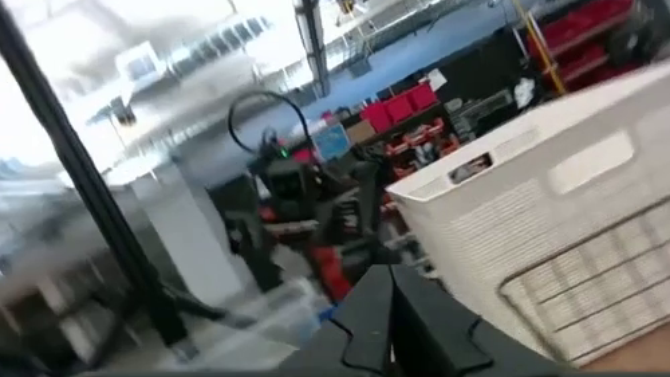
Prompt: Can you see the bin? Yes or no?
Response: yes

